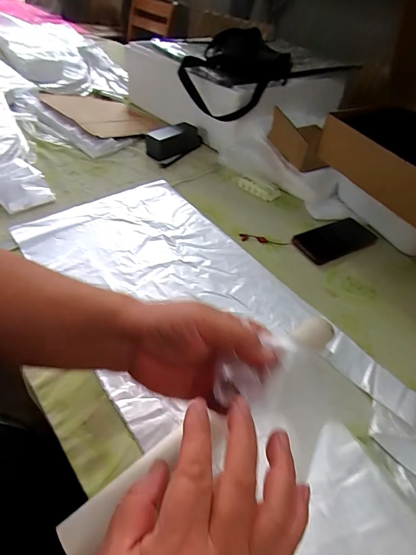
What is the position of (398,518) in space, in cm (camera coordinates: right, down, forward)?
(18.1, 22.8, 30.6)

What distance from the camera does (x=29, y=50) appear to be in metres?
1.149

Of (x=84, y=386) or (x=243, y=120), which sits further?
(x=243, y=120)

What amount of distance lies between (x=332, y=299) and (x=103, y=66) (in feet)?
3.917

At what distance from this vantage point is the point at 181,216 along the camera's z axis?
2.062 ft

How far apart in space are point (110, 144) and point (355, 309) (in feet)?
2.183

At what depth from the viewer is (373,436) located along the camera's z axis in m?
0.364

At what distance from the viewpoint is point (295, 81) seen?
756 millimetres

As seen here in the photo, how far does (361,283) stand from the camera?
1.792 feet

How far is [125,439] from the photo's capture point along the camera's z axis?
34.9 cm

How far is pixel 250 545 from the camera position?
177mm

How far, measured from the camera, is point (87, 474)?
0.319 m

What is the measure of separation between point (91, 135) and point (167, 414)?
0.697m

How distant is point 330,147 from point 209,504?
61.4cm

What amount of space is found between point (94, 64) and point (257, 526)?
144.1 cm

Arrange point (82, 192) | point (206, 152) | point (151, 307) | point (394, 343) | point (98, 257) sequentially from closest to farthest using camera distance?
point (151, 307) < point (394, 343) < point (98, 257) < point (82, 192) < point (206, 152)

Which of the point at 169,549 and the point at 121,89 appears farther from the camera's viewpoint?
the point at 121,89

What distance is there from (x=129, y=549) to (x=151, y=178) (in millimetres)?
659

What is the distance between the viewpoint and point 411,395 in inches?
15.94

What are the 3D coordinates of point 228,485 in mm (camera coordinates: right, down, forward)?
(12, 122, 189)

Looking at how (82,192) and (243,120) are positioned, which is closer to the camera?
(82,192)

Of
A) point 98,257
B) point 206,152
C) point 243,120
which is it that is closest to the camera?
point 98,257

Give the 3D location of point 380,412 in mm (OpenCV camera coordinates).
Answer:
(205, 161, 384)
